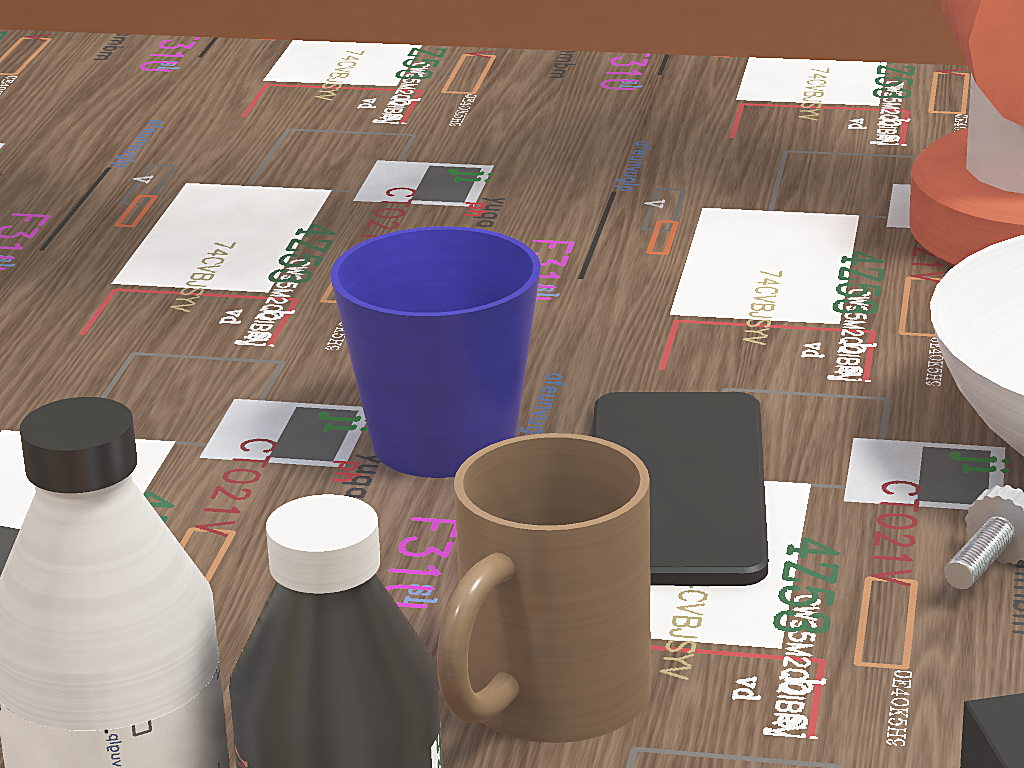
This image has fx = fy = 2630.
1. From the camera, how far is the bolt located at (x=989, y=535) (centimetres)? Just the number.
96.8
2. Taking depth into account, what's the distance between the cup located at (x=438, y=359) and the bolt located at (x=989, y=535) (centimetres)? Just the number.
22.1
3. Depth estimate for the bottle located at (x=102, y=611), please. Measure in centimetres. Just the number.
70.1
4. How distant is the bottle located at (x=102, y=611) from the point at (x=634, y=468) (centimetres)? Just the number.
24.6
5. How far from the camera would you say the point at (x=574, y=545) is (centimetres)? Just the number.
85.9
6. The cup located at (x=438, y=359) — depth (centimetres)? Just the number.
102.3
